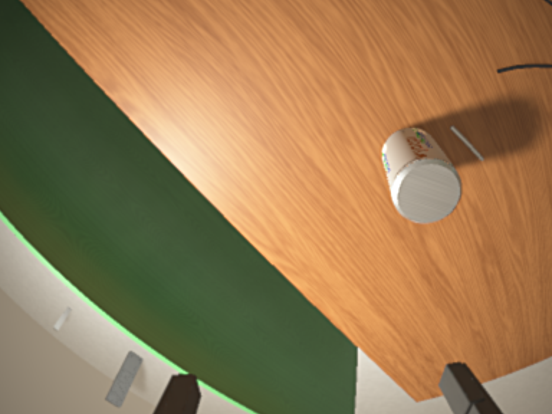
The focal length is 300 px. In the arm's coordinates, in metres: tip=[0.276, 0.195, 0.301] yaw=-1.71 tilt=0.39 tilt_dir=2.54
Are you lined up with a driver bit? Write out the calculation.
Driver bit: at (466, 143)
Spot straight below the gripper: (343, 125)
Gap right in the picture ≈ 0.161 m
Gap up in the picture ≈ 0.002 m
Picture right, in the arm's axes = (cos(yaw), sin(yaw)) = (cos(-1.71), sin(-1.71)) = (-0.139, -0.990)
Picture up, in the arm's axes = (-sin(yaw), cos(yaw)) = (0.990, -0.139)
Move = gap right × picture right + gap up × picture up = 0.161 × (-0.139, -0.990) + 0.002 × (0.990, -0.139) = (-0.020, -0.160) m
Target = tip + move = (0.276, 0.195) + (-0.020, -0.160) = (0.256, 0.035) m
Length of the move = √((-0.020)² + (-0.160)²) = 0.161 m
Lined up (within 0.02 m)? 0.161 ≥ 0.02, so no
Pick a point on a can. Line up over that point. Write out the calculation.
Can: at (420, 177)
Spot straight below the gripper: (343, 125)
Gap right in the picture ≈ 0.076 m
Gap up in the picture ≈ -0.011 m
Picture right, in the arm's axes = (cos(yaw), sin(yaw)) = (cos(-1.71), sin(-1.71)) = (-0.139, -0.990)
Picture up, in the arm's axes = (-sin(yaw), cos(yaw)) = (0.990, -0.139)
Move = gap right × picture right + gap up × picture up = 0.076 × (-0.139, -0.990) + (-0.011) × (0.990, -0.139) = (-0.021, -0.074) m
Target = tip + move = (0.276, 0.195) + (-0.021, -0.074) = (0.255, 0.121) m
Length of the move = √((-0.021)² + (-0.074)²) = 0.077 m
Lined up before moving (within 0.02 m)? 0.077 ≥ 0.02, so no
